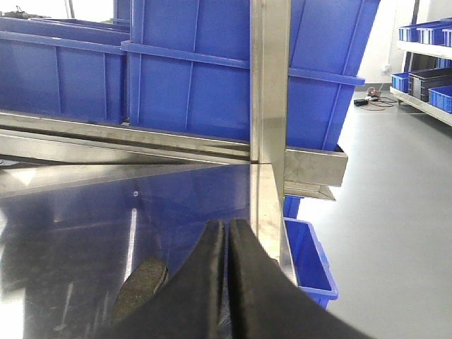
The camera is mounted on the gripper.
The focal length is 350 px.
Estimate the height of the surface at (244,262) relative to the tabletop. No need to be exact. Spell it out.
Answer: one hundred eighty-six millimetres
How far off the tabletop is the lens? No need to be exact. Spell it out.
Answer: two hundred forty-four millimetres
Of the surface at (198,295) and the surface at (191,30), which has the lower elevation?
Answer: the surface at (198,295)
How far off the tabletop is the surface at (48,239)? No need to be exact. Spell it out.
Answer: zero millimetres
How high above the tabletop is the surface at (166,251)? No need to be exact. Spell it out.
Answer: zero millimetres
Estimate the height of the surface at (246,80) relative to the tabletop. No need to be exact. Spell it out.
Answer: one hundred thirty-eight millimetres
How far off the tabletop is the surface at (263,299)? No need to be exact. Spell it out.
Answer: one hundred ninety millimetres
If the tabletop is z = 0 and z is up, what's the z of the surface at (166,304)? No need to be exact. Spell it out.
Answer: one hundred ninety-one millimetres
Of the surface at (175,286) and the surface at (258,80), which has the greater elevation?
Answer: the surface at (175,286)
